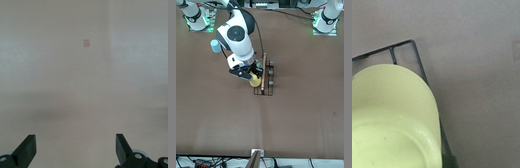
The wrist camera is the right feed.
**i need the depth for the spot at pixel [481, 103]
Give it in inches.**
Its depth is about 14.2 in.

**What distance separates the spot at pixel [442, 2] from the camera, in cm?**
Depth: 34.2 cm.

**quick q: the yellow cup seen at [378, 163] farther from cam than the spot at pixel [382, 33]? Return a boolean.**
False

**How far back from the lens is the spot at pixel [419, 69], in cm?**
Roughly 35.7 cm.

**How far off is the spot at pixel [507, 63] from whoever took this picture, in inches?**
Estimated at 13.8 in.

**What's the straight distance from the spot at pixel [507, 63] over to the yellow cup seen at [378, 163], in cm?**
Roughly 24.6 cm.

